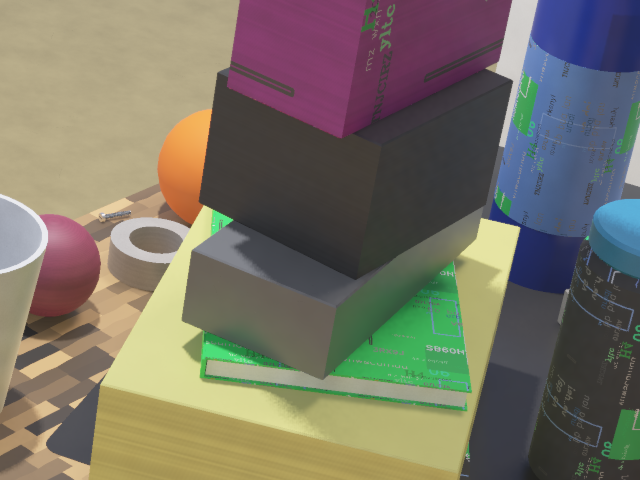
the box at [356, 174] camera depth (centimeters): 90.9
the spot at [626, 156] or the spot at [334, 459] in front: spot at [334, 459]
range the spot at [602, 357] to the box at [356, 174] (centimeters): 17.7
